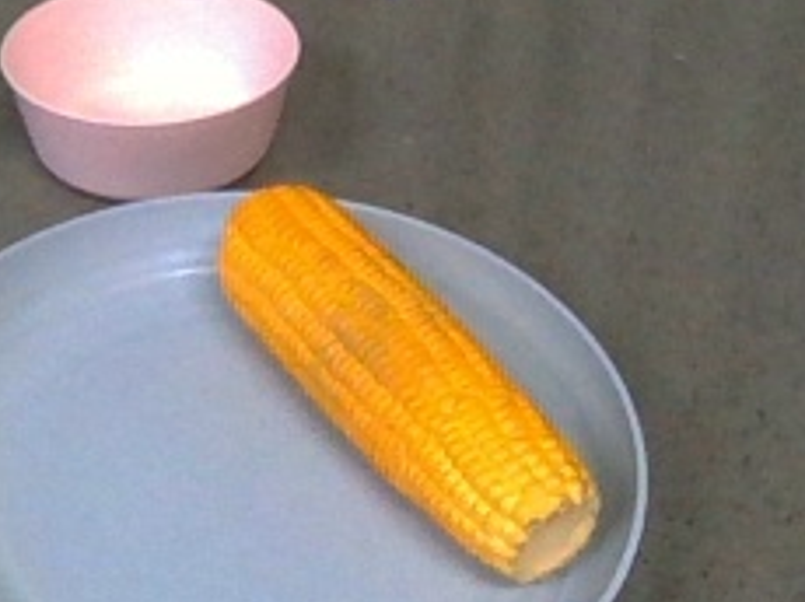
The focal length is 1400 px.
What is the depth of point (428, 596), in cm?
38.2
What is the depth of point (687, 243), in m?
0.529
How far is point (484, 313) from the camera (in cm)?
45.3
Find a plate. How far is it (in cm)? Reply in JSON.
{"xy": [127, 530], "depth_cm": 40.5}
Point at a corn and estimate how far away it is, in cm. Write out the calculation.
Pixel: (404, 372)
Edge pixels: (348, 436), (466, 327)
Apparent size = √((466 - 348)² + (436 - 327)²) = 161 px
Actual size ≈ 4.7 cm
Depth = focal length · actual size / apparent size = 1400 · 4.7 / 161 = 40.9 cm
